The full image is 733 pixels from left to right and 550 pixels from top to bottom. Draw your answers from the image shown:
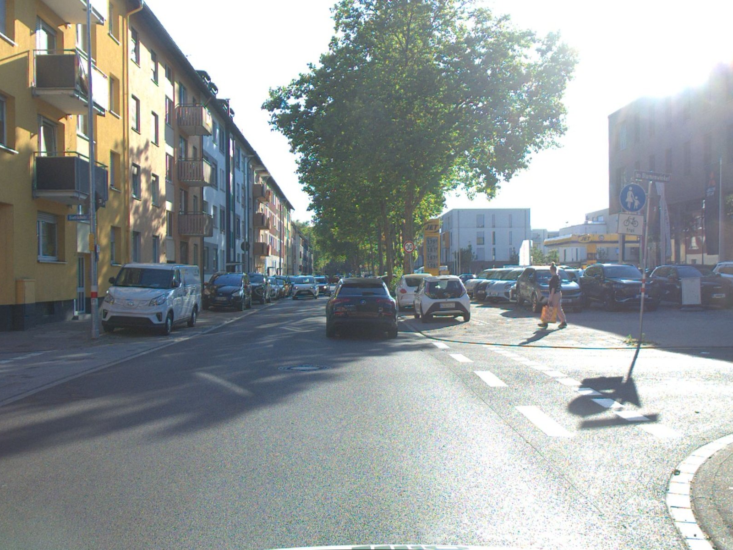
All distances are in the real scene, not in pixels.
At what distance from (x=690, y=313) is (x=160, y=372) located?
18643mm

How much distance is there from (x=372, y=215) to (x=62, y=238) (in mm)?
39013

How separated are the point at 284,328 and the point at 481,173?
2036cm

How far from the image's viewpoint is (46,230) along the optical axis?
23.5 meters

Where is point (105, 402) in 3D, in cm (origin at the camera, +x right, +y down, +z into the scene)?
(-320, 148, 909)

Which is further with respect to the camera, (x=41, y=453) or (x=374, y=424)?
(x=374, y=424)

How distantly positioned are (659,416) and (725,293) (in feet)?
70.6

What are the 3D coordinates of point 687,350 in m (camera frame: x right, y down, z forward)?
(6.19, 1.40, 14.24)

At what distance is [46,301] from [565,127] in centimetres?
2382

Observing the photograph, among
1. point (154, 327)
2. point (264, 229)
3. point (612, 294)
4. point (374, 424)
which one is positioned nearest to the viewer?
point (374, 424)

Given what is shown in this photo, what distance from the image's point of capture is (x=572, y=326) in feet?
65.6

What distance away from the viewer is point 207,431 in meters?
7.07

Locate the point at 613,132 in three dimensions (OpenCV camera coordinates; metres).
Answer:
(18.83, -10.40, 56.31)

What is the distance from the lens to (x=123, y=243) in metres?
29.8

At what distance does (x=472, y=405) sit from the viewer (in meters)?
8.53

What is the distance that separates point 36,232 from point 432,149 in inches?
628

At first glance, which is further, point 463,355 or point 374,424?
point 463,355

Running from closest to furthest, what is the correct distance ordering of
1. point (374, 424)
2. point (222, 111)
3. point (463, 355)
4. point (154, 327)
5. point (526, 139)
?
point (374, 424) < point (463, 355) < point (154, 327) < point (526, 139) < point (222, 111)

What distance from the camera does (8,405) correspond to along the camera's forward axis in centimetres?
898

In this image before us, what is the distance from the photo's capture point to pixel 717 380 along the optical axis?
10100 mm

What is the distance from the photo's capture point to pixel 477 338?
58.3 ft

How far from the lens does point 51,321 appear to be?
22813mm

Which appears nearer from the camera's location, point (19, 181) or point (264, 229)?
point (19, 181)
